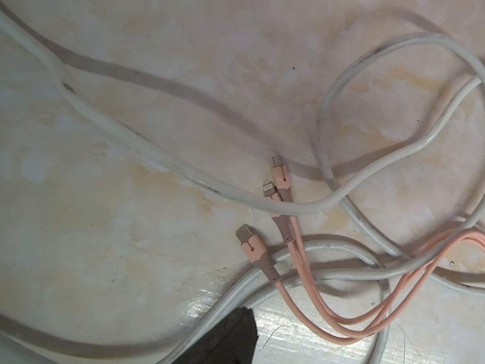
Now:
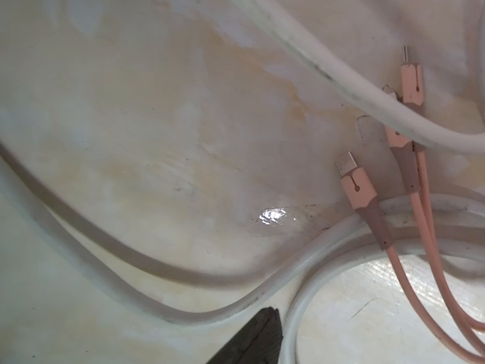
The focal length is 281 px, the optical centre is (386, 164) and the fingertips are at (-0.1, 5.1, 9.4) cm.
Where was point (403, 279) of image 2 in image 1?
[292, 304]
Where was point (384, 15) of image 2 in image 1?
[259, 139]
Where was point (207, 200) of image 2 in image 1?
[137, 284]
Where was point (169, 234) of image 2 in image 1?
[104, 319]
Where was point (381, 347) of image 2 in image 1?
out of view
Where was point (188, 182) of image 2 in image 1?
[121, 273]
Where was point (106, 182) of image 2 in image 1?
[45, 289]
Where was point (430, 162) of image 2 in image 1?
[300, 222]
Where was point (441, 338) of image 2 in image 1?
[328, 338]
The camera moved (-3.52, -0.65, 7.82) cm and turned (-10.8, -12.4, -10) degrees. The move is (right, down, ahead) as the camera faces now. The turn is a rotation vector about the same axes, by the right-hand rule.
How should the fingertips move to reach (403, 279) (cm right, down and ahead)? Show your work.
Same point in image 1: (292, 304)
Lens distortion: small
Corrected for the turn = (292, 304) rotated by (10.8, 12.4, 10) degrees = (344, 227)
Disparity in x = 344 - 403 = -59 px
Pixels from centre = 344 - 386 = -42 px
Depth = (focal length × move right - pixels from centre × move ahead) / disparity = (281 × (-3.52) - (-42) × 7.82) / (-59) = (-989.12 - (-328.44)) / (-59) = -660.68 / (-59) = 11.2 cm
Right of the camera ≈ 0.7 cm
Down from the camera ≈ 4.3 cm
Offset = (right, down, depth) - fingertips = (0.7, 4.3, 11.2) - (-0.1, 5.1, 9.4) = (0.8, -0.8, 1.8) cm
If I closed now, would that point be between the fingertips? no
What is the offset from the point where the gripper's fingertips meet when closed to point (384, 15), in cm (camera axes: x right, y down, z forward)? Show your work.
Same point in image 1: (259, 139)
Lens distortion: small, but non-square pixels can throw off triangulation
Depth ≈ 10.8 cm
Right of the camera ≈ -0.1 cm
Down from the camera ≈ -5.3 cm
Offset = (right, down, depth) - fingertips = (-0.1, -5.3, 10.8) - (-0.1, 5.1, 9.4) = (0.0, -10.4, 1.4) cm
If I closed now, would that point be between the fingertips? no
